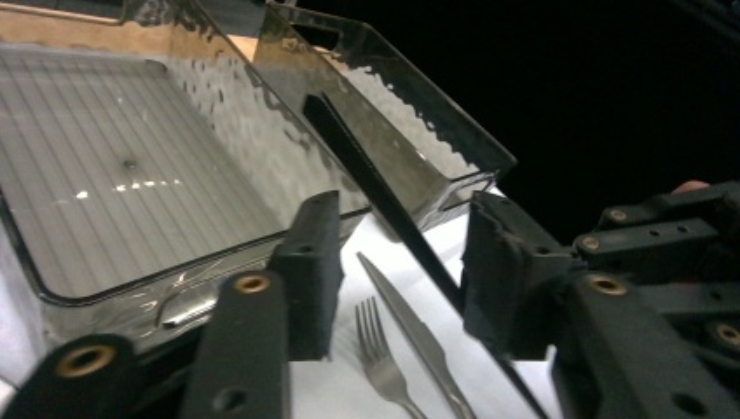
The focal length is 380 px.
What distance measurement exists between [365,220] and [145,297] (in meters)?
0.215

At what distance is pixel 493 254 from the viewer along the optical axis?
0.297ft

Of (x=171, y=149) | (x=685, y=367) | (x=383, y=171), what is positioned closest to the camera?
(x=685, y=367)

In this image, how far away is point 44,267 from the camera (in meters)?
0.183

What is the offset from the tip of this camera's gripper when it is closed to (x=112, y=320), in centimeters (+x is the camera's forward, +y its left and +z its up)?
(1.7, 9.9, -3.1)

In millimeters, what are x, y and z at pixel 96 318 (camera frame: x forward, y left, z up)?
(123, 90, -35)

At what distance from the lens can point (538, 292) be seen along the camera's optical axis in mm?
78

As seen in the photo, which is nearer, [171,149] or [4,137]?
[4,137]

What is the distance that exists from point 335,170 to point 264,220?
0.075 m

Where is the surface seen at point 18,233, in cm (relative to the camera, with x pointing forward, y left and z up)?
(11.7, 11.0, -0.7)

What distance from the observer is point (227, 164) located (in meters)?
0.294

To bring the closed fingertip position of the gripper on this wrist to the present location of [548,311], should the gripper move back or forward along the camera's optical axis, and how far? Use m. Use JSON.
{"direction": "back", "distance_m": 0.034}

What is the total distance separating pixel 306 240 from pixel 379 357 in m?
0.179

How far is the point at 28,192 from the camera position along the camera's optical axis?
0.203 metres

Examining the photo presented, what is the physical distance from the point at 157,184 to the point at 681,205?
280 millimetres

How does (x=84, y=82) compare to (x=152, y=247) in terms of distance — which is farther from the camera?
(x=84, y=82)

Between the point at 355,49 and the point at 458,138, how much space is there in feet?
0.600

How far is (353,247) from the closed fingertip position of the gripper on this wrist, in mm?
190

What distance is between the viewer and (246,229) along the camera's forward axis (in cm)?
26.1

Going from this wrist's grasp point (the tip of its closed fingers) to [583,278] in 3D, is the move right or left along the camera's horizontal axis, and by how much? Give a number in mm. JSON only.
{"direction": "right", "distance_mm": 31}

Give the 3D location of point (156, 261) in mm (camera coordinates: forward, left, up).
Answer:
(214, 121, -29)

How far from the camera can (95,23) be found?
29.0 centimetres

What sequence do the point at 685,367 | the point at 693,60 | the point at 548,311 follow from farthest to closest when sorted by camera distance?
the point at 693,60 → the point at 548,311 → the point at 685,367

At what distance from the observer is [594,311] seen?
0.063 m

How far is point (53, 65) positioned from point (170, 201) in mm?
148

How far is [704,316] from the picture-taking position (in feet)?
0.283
